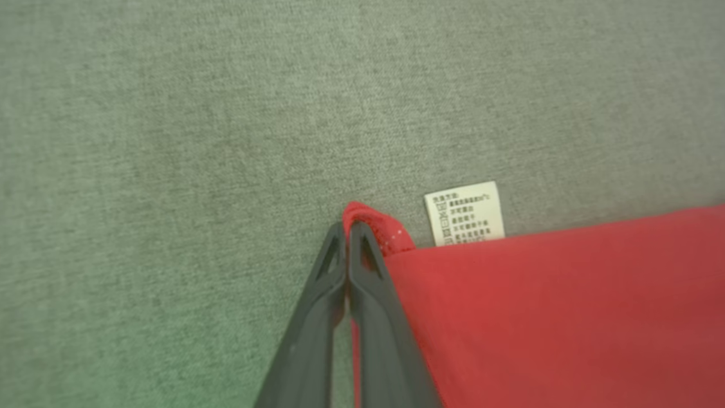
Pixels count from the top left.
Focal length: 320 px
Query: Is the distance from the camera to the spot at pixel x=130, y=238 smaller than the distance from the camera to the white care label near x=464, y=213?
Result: Yes.
